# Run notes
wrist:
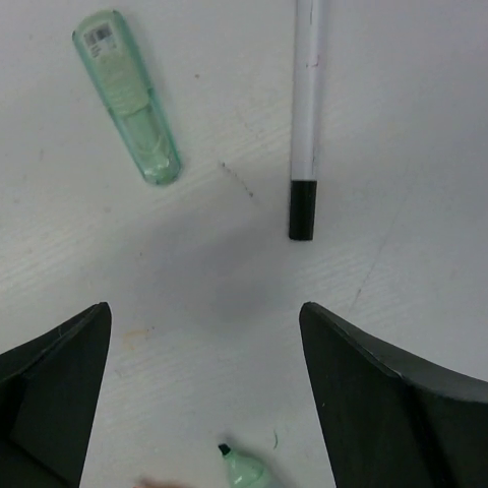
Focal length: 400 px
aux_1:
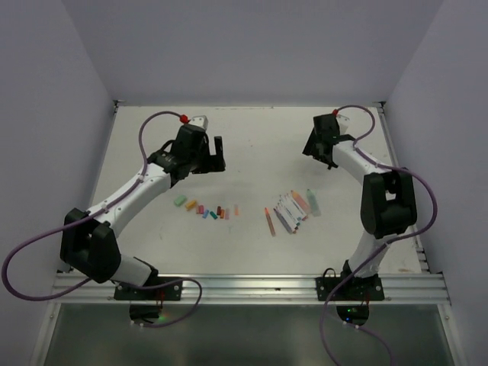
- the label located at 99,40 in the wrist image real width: 1.4 centimeters
